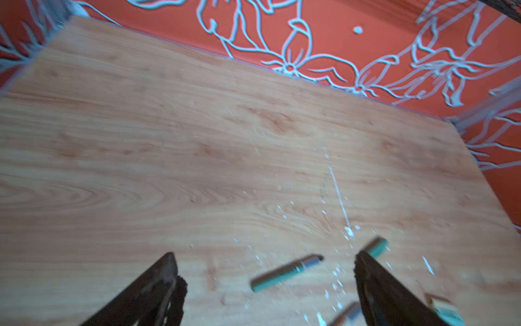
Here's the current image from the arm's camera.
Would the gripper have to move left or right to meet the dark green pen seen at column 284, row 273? Right.
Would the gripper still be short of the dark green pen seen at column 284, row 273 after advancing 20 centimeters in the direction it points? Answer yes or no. No.
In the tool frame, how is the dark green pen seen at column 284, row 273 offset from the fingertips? 3.0 centimeters right, 17.4 centimeters down, 10.5 centimeters forward.
